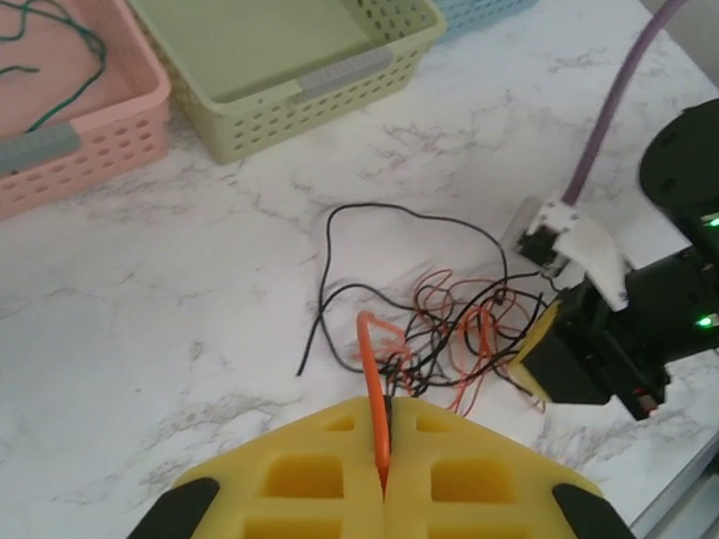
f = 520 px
Give the 3D distance separating the spot at pixel (694, 420) and the spot at pixel (75, 134). In mm, please. A rough figure will do. Return JSON.
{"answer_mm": 502}

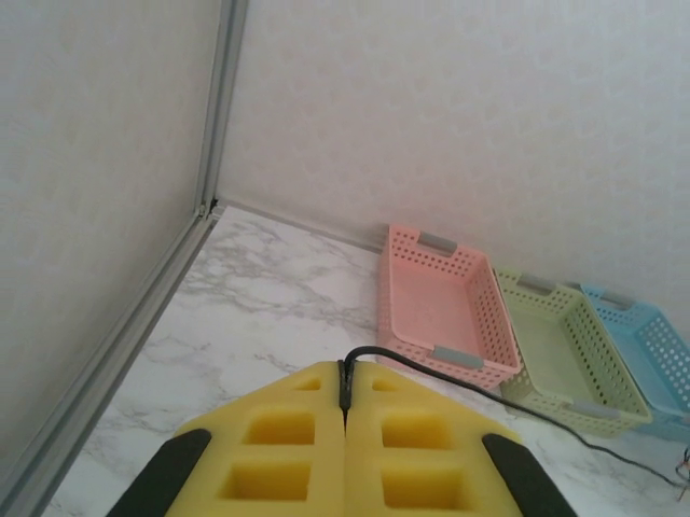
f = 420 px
Give the 3D distance separating the spot at pixel (93, 33) and the spot at pixel (506, 319). In mm, please. A rough figure will do. Return JSON.
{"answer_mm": 663}

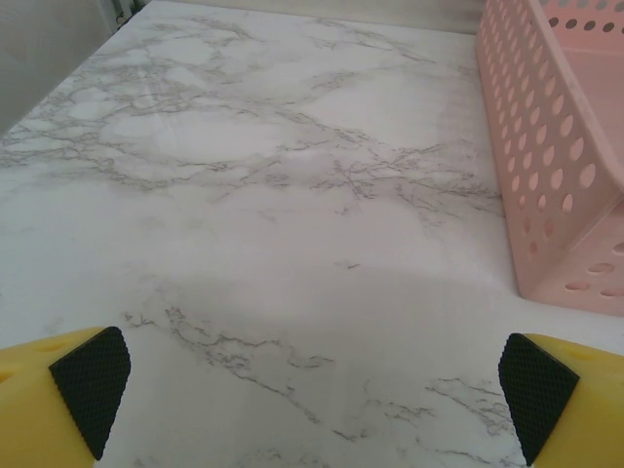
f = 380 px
Give the 3D distance separating the spot at pixel (190, 305) and the spot at pixel (491, 20). In mm, please. A rough figure will do. Return JSON.
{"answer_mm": 288}

